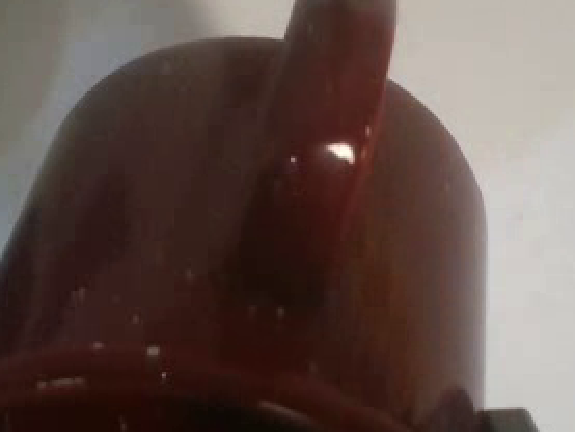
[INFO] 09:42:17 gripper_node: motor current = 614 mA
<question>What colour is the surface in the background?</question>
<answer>Off-white</answer>
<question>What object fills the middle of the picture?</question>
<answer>A mug</answer>
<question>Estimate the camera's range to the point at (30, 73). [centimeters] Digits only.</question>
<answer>32.6</answer>
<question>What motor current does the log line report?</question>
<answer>The log line reports a motor current of 614 mA.</answer>
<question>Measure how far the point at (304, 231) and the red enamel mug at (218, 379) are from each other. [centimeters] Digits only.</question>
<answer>2.4</answer>
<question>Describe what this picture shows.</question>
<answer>A close-up of a shiny dark red mug with its handle pointing towards the top of the picture, against a pale surface.</answer>
